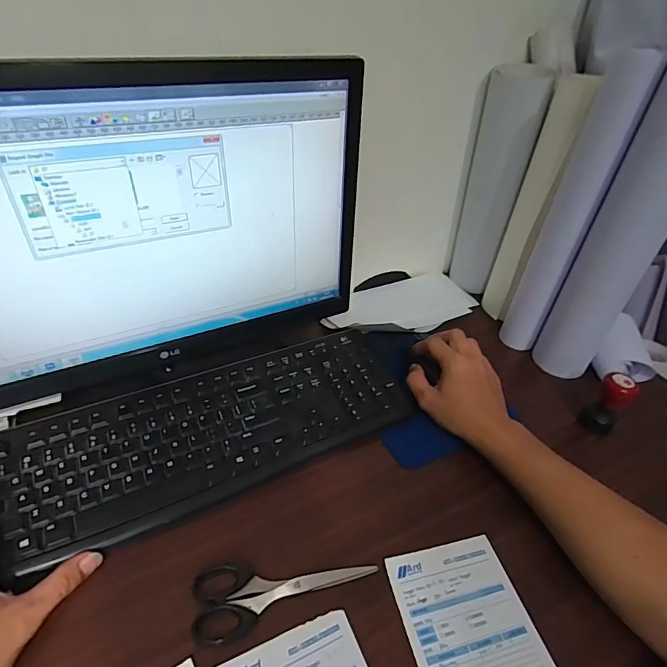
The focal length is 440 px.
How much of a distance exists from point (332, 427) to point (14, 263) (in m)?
0.326

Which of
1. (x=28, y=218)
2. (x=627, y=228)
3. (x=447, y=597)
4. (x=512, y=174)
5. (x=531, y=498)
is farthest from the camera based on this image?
(x=512, y=174)

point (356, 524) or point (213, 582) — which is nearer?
point (213, 582)

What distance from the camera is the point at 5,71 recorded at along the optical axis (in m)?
0.288

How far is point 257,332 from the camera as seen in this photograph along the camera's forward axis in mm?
602

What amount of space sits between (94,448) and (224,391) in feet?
0.453

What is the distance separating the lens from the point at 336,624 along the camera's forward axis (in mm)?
354

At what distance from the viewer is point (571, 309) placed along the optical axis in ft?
1.864

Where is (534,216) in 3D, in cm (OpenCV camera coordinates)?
(26.6, -15.6, 58.2)

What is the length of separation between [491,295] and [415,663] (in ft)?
1.702

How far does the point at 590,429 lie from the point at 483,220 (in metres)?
0.331

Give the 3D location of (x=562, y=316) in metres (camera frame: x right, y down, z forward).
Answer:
(0.304, -0.023, 0.581)

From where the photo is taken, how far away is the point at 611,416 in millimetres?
512

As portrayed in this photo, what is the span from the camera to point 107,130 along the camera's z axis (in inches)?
12.99

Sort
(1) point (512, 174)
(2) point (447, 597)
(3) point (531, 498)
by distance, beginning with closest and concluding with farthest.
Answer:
(2) point (447, 597) → (3) point (531, 498) → (1) point (512, 174)

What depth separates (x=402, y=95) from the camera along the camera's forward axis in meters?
0.675

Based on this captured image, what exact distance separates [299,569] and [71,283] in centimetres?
31.9

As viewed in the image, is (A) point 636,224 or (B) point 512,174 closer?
(A) point 636,224

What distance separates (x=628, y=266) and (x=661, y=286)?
0.314 meters

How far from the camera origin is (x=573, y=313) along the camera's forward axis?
22.43 inches

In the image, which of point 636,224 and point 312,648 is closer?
point 312,648

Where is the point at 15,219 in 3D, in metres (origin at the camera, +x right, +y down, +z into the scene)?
(-0.242, -0.087, 0.333)

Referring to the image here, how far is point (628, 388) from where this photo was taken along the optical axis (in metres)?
0.486
